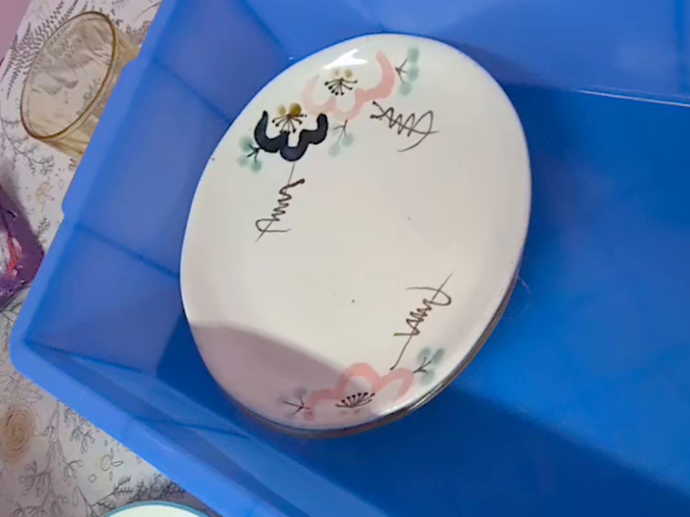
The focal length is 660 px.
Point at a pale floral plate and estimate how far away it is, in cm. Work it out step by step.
Position in the image: (355, 233)
Edge pixels: (290, 429), (420, 37)
Apparent size = sqrt((420 - 290)^2 + (429 - 37)^2) = 413 px
True size: about 19.4 cm
Depth = focal length * true size / apparent size = 660 * 19.4 / 413 = 31.0 cm
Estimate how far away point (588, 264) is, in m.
0.298
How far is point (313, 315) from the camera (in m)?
0.340
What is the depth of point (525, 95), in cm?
33.7
